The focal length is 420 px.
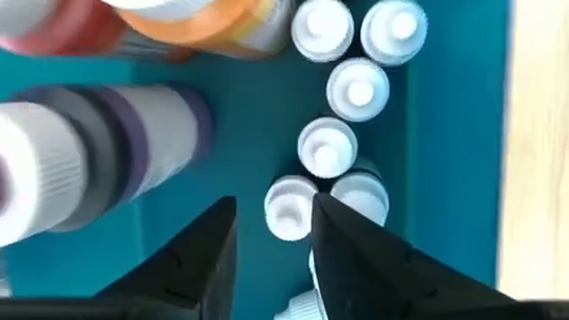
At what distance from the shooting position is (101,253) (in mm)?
176

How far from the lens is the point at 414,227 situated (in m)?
0.17

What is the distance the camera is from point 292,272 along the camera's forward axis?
17.4 cm

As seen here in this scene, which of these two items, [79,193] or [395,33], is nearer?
[79,193]

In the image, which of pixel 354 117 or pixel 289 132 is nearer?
pixel 354 117

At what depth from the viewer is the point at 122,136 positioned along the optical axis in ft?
0.32

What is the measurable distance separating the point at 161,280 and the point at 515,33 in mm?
147

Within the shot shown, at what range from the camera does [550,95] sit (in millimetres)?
154

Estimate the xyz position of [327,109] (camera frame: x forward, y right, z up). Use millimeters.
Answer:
(160, 16, 19)

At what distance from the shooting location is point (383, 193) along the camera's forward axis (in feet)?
0.44

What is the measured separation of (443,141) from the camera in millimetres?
158

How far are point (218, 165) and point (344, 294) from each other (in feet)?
0.32

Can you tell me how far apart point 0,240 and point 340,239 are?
66 mm

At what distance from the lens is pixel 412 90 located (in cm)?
15.6

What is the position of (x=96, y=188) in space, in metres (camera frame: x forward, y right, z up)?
(0.089, -0.041, -0.006)

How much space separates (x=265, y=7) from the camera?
9.2 cm

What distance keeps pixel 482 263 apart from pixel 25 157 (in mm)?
157

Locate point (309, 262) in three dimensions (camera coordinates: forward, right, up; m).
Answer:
(0.170, 0.009, -0.041)

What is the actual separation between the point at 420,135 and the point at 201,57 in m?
0.09

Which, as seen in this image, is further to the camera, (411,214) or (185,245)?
(411,214)

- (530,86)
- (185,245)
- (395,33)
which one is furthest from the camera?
(530,86)

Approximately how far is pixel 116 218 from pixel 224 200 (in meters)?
0.10

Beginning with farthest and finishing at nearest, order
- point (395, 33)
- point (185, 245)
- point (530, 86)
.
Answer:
point (530, 86) > point (395, 33) > point (185, 245)
